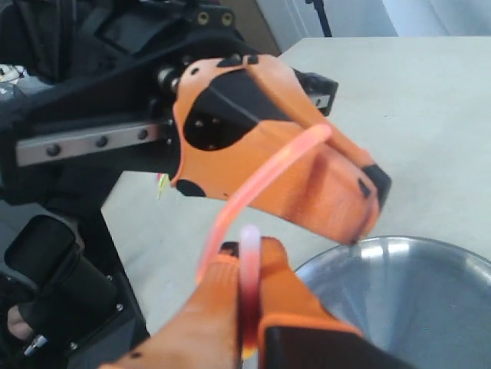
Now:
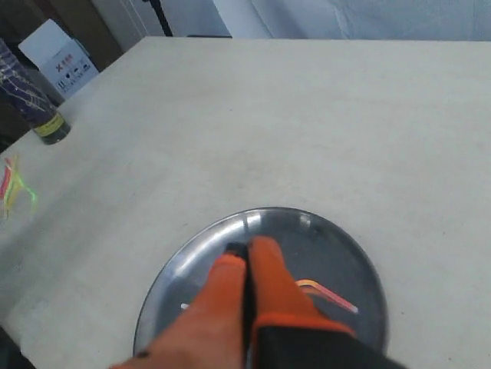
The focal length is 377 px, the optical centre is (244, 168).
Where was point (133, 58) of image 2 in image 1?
[289, 59]
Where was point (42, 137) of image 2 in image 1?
hidden
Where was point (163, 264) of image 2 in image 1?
hidden
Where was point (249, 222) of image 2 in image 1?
[391, 251]
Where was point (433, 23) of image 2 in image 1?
out of view
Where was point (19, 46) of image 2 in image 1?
hidden
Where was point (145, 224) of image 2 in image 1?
[274, 229]
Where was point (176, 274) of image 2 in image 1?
hidden
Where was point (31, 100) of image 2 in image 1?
hidden
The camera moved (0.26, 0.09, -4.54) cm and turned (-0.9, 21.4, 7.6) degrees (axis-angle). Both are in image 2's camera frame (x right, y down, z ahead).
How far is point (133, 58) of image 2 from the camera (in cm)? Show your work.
In image 1: (289, 59)
Lens distortion: small
Without the rotation = (289, 59) rotated by (0.9, -21.4, -7.6) degrees = (130, 53)
Parallax in y = 53 - 58 = -5 px, too small to triangulate
Depth by eye: about 102.0 cm
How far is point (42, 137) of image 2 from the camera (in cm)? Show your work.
In image 1: hidden, so can't triangulate
Depth by eye: about 80.2 cm
